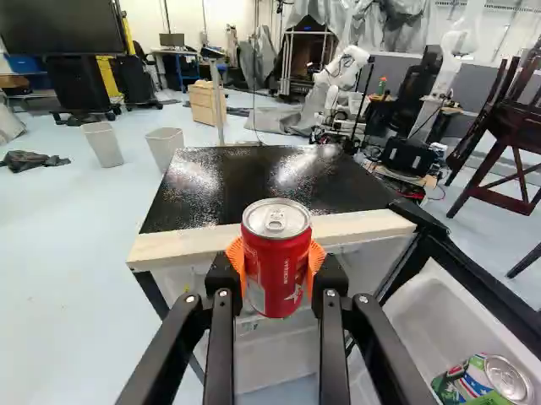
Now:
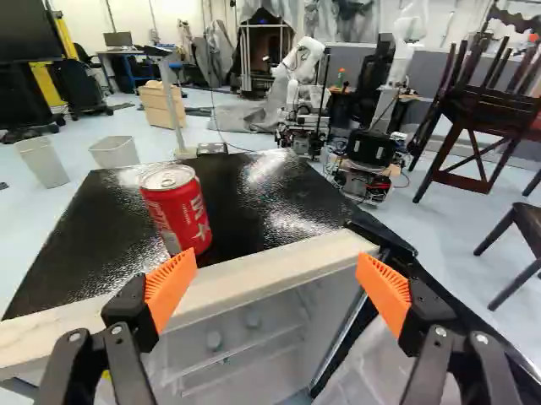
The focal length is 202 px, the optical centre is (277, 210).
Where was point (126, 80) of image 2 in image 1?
[175, 78]
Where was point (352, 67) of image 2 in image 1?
[394, 76]
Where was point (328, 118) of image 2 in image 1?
[365, 125]
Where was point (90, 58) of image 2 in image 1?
[146, 56]
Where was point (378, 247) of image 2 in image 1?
[415, 225]
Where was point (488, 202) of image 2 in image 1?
[528, 222]
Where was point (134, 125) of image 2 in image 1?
[180, 119]
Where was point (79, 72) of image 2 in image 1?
[137, 68]
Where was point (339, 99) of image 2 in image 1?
[378, 107]
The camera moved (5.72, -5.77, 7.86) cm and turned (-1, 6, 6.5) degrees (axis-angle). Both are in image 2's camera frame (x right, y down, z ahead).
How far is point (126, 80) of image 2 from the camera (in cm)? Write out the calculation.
In image 1: (175, 78)
Lens distortion: small
With the camera's turn undone = (175, 78) rotated by (1, -6, -6.5) degrees = (129, 79)
Shift in x = 129 - 126 = 3 px, too small to triangulate
Depth by eye ≈ 528.3 cm
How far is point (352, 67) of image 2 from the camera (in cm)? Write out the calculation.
In image 1: (394, 76)
Lens distortion: small
With the camera's turn undone = (394, 76) rotated by (1, -6, -6.5) degrees = (353, 67)
Shift in x = 353 - 352 = 1 px, too small to triangulate
Depth by eye ≈ 270.1 cm
